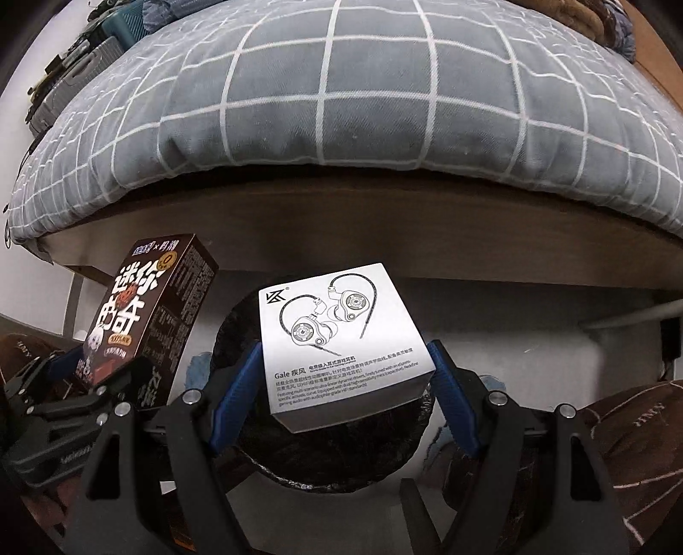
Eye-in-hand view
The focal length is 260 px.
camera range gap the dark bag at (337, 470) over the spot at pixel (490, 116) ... 6.9 inches
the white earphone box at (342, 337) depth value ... 4.4 inches
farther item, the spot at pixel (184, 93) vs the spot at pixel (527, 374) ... the spot at pixel (527, 374)
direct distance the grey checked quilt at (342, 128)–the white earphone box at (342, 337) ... 3.7 inches
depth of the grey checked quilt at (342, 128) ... 4.1 inches
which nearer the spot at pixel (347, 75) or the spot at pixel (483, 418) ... the spot at pixel (483, 418)
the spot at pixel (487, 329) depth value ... 20.3 inches
